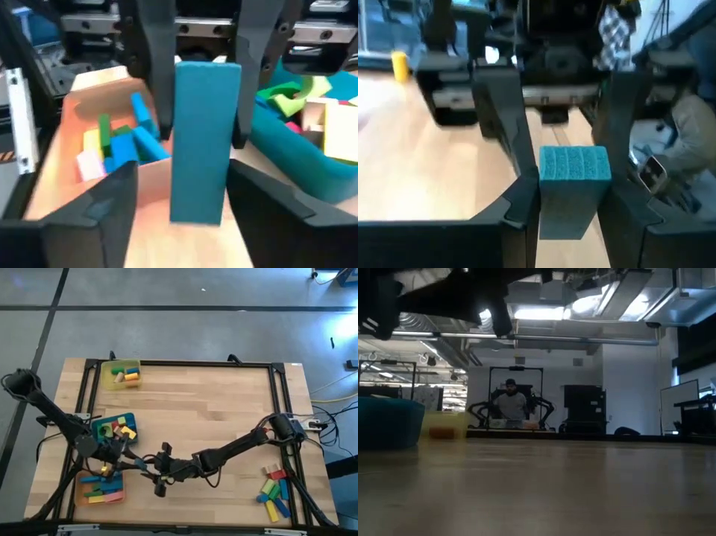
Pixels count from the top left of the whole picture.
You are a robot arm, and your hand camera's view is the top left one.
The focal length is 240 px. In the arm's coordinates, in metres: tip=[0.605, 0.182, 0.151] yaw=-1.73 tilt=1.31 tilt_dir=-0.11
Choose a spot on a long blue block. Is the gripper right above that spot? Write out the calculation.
Long blue block: at (200, 141)
Going straight down, the gripper lands at: (180, 174)
Offset right in the image ~ 0.010 m
Offset up in the image ~ 0.001 m
Image right, in the arm's axes = (cos(yaw), sin(yaw)) = (cos(-1.73), sin(-1.73)) = (-0.159, -0.987)
Image up, in the arm's axes = (-sin(yaw), cos(yaw)) = (0.987, -0.159)
Move = offset right * image right + offset up * image up = 0.010 * (-0.159, -0.987) + 0.001 * (0.987, -0.159) = (-0.001, -0.010) m
New position = tip + move = (0.605, 0.182) + (-0.001, -0.010) = (0.604, 0.172) m
Length of the move = sqrt((-0.001)**2 + (-0.010)**2) = 0.010 m
Lined up (within 0.02 m)? 0.010 < 0.02, so yes
